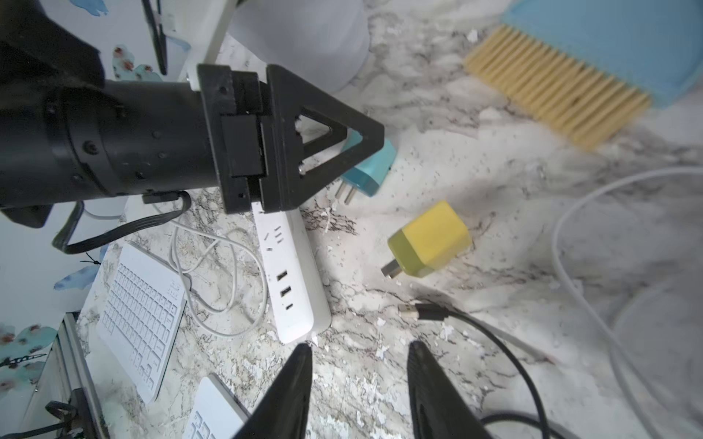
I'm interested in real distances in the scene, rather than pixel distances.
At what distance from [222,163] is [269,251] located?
130 millimetres

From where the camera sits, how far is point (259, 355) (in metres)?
0.245

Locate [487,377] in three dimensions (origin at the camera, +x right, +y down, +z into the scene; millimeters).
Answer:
(83, 92, 152)

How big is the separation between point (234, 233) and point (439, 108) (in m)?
0.266

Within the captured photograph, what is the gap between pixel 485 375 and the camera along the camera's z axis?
153 mm

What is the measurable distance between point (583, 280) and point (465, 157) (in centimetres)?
10.2

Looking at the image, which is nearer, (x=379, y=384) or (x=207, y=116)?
(x=207, y=116)

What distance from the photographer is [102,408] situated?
0.373m

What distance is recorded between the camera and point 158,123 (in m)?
0.110

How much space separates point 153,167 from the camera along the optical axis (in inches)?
4.53

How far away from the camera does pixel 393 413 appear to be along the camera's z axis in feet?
0.569

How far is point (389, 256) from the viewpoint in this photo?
20.1cm

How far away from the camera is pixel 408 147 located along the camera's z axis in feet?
0.708

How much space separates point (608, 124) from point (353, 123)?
15.3 centimetres

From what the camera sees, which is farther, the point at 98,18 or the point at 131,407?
the point at 98,18

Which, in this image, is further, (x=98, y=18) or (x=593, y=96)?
(x=98, y=18)

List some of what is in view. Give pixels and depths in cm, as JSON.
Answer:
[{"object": "power strip", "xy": [288, 274], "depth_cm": 21.6}, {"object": "yellow charger", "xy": [430, 240], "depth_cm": 14.8}]

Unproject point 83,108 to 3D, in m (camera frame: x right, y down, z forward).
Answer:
(-0.111, -0.042, 0.101)
